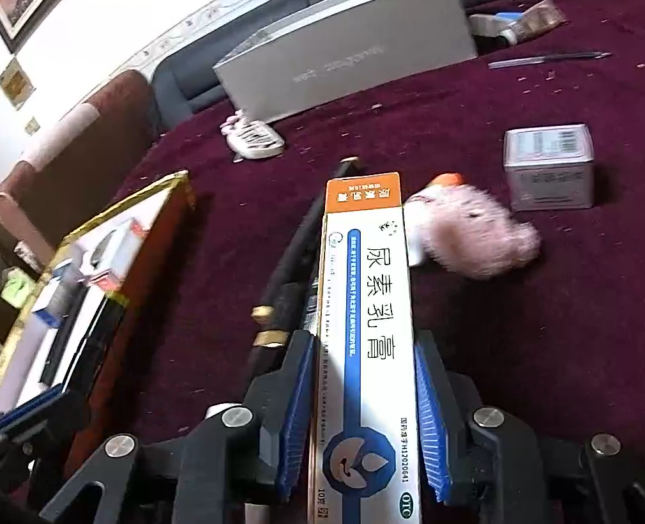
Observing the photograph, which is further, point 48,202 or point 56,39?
point 56,39

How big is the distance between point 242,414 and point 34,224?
1.425 metres

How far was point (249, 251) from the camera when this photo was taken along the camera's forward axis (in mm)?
297

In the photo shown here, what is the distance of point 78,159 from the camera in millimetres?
1286

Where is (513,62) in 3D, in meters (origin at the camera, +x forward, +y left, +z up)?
(0.316, -0.182, 0.194)

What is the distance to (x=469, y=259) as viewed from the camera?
0.574ft

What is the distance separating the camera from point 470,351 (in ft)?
0.537

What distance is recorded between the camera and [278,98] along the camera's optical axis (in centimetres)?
43.1

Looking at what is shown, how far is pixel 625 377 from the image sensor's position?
11.8cm

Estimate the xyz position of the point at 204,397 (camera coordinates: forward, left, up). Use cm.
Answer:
(21.9, 7.1, -8.0)

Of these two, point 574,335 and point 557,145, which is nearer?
point 574,335

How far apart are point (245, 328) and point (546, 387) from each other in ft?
0.573

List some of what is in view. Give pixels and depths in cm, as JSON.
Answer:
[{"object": "pink fluffy toy", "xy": [476, 234], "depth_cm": 17.4}, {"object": "long white ointment box", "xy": [367, 324], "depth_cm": 11.7}, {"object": "small silver box", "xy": [549, 167], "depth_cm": 17.1}]

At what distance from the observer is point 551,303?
0.157m

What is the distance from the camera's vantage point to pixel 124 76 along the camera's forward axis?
1.571 metres

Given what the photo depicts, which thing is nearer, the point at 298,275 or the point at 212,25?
the point at 298,275

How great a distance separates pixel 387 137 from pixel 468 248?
6.96 inches

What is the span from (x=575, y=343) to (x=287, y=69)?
1.278 ft
